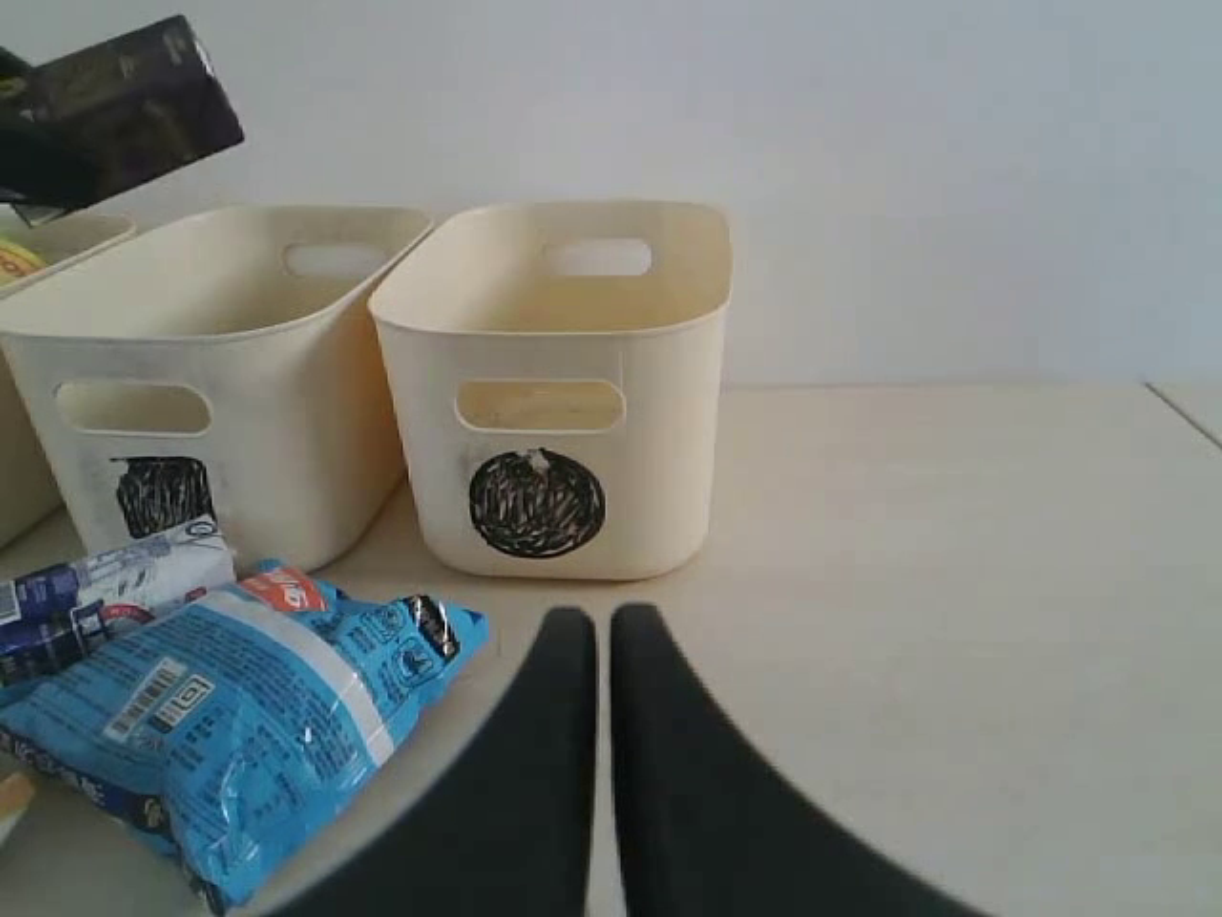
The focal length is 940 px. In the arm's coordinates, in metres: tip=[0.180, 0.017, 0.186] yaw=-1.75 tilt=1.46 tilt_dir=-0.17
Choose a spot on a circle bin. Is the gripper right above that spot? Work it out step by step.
Circle bin: pixel (600, 469)
Going straight down, the gripper lands: below the image
Offset right in the image ≈ -0.004 m
Offset up in the image ≈ 0.296 m
Image right, in the arm's axes = (cos(yaw), sin(yaw)) = (cos(-1.75), sin(-1.75)) = (-0.178, -0.984)
Image up, in the arm's axes = (-sin(yaw), cos(yaw)) = (0.984, -0.178)
Move = offset right × image right + offset up × image up = -0.004 × (-0.178, -0.984) + 0.296 × (0.984, -0.178) = (0.292, -0.049) m
New position = tip + move = (0.180, 0.017) + (0.292, -0.049) = (0.472, -0.032) m
Length of the move = √(0.292² + (-0.049)²) = 0.296 m
Lined up (within 0.02 m)? 0.296 ≥ 0.02, so no
